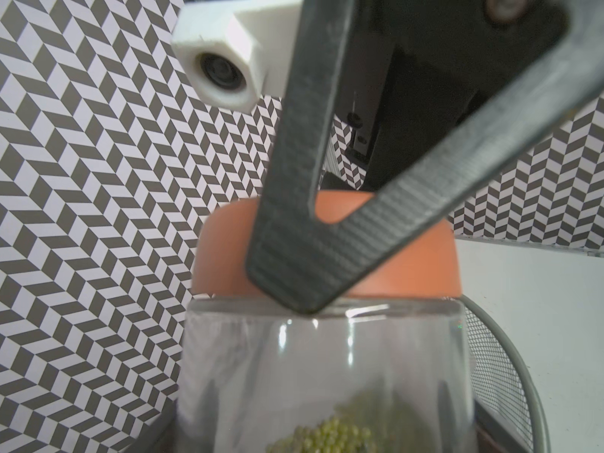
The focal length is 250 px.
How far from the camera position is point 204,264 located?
2.53 inches

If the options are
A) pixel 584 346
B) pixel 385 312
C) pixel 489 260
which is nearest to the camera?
pixel 385 312

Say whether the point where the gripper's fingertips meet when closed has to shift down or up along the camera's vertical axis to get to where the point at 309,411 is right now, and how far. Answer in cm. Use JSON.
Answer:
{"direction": "up", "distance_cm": 2.1}

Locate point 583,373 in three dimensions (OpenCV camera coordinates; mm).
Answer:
(400, 196, 334)

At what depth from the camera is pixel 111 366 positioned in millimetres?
409

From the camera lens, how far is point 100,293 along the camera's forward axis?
393mm

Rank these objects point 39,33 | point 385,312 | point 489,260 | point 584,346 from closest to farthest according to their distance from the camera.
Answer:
point 385,312
point 39,33
point 584,346
point 489,260

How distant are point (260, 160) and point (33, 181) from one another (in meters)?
0.359

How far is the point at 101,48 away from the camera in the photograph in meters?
0.370

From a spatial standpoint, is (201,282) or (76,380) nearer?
(201,282)

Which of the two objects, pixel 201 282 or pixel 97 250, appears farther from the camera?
pixel 97 250

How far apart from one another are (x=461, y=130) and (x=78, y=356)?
529 mm

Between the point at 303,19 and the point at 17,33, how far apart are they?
449 mm

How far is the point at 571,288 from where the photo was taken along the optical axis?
0.430 meters

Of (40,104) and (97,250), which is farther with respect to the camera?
(97,250)

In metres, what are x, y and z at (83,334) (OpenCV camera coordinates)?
(-0.324, 0.152, 0.382)

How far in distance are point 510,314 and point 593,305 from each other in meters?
0.122

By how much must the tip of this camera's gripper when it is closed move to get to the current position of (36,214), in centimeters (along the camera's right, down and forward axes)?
(-34.2, -6.9, 24.6)

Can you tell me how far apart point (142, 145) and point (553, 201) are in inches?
30.28

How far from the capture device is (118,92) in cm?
38.7

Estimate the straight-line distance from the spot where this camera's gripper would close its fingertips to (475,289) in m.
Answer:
0.534

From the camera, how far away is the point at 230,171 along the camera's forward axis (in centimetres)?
53.0

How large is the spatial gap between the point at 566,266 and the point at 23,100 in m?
0.878

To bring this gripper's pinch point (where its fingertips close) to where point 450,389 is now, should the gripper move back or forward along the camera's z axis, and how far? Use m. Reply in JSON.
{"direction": "back", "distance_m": 0.037}

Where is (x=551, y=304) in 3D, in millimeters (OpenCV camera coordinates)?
(437, 127, 421)

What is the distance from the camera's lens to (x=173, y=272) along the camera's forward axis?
1.531 feet

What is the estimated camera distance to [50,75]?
1.110 ft
